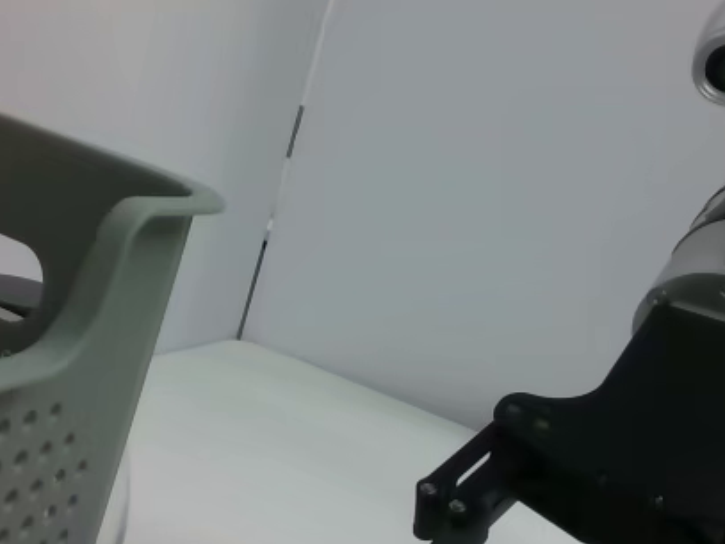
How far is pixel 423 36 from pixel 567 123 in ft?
0.430

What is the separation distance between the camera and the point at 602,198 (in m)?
0.822

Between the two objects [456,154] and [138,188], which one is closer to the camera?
[138,188]

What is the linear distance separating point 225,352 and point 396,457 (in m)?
0.197

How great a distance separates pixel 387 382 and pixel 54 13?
0.415 meters

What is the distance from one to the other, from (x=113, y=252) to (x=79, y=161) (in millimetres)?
97

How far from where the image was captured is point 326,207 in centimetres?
88.8

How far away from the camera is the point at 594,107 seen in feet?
2.693

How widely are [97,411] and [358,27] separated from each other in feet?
2.120

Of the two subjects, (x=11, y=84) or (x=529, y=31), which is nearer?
(x=11, y=84)

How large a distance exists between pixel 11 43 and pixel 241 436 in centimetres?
27.3

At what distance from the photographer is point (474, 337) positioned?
857 millimetres

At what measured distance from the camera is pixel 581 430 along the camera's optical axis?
370 millimetres

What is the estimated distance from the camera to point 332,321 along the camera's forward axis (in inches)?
35.14

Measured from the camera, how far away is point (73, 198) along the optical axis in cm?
32.9

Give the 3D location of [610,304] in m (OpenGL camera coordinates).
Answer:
(0.185, -0.025, -0.824)

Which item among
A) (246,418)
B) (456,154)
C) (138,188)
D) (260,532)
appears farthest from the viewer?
(456,154)

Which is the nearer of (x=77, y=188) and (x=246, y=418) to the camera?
(x=77, y=188)

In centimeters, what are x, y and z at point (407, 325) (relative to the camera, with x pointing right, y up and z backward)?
(3.6, -4.3, -87.3)

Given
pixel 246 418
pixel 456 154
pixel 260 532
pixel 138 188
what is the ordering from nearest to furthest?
pixel 138 188 < pixel 260 532 < pixel 246 418 < pixel 456 154

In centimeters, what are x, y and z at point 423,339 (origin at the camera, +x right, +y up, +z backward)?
(4.9, -5.4, -86.9)

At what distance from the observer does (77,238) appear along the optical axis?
1.077ft

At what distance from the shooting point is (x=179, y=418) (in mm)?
681
